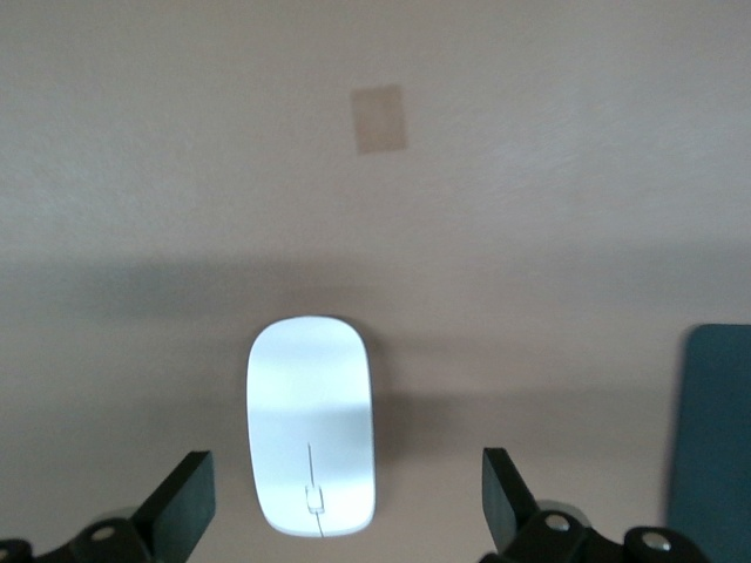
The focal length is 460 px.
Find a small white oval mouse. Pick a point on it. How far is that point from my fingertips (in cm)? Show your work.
Where the fingertips would meet: at (350, 458), depth ≈ 16.4 cm
Small white oval mouse: at (309, 374), depth ≈ 21.2 cm
Ahead = object depth − fingertip depth = 21.2 − 16.4 = 4.8 cm
Right of the fingertips ≈ -2.2 cm
Down from the fingertips ≈ -2.1 cm
Total distance = √(ahead² + right² + down²) = √(4.8² + (-2.2)² + (-2.1)²) = 5.7 cm
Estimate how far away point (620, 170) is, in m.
0.212
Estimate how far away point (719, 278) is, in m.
0.218
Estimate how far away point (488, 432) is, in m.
0.230
